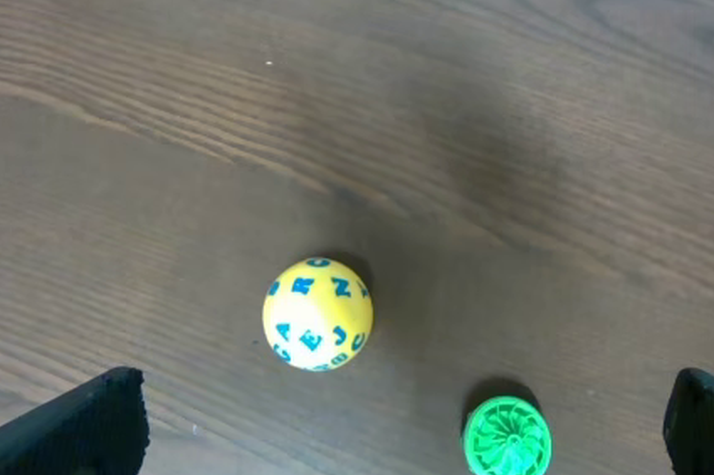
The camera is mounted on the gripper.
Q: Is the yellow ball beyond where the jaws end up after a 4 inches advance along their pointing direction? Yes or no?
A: yes
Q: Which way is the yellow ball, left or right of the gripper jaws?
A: left
